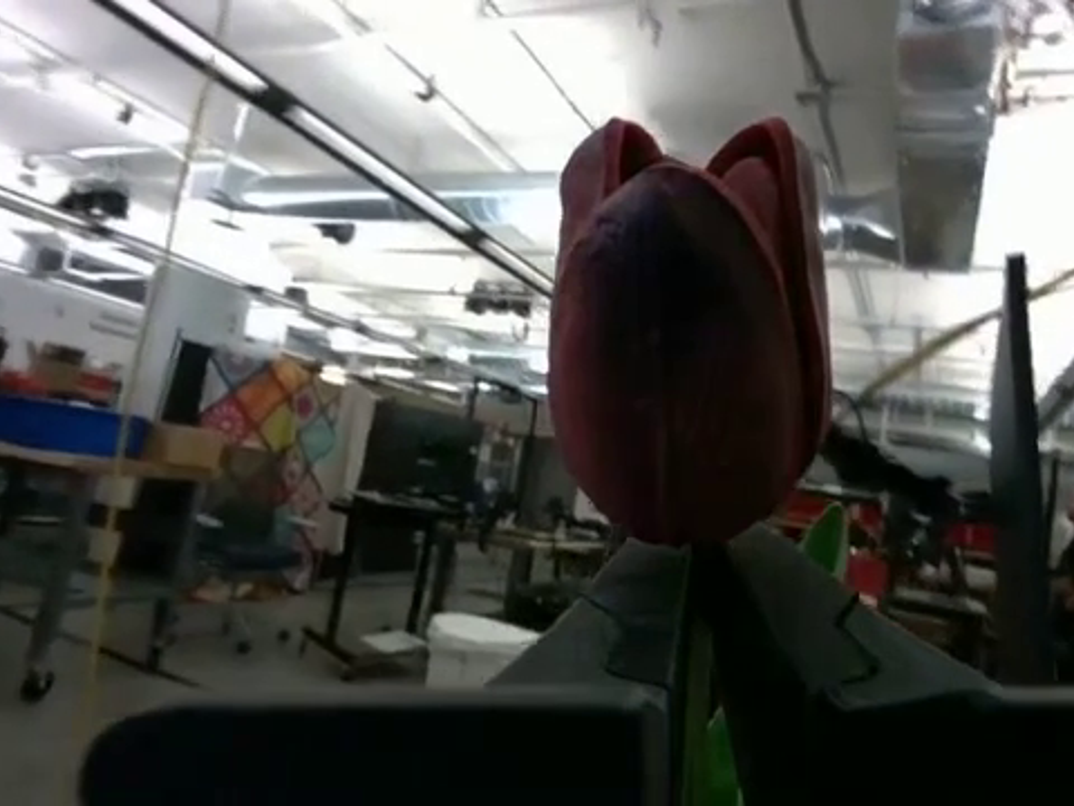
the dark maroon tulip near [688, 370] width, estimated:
3.0 cm
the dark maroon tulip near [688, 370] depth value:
7.2 cm
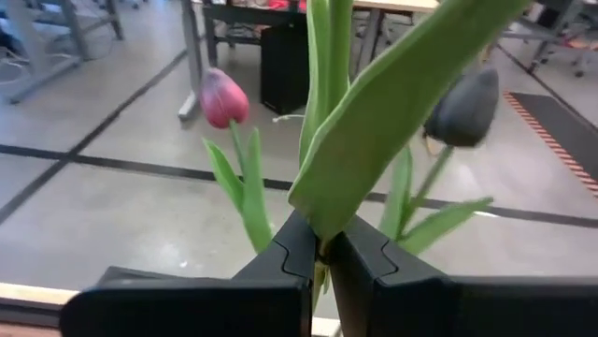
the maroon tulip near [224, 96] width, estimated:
3.2 cm
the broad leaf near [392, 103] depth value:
7.6 cm
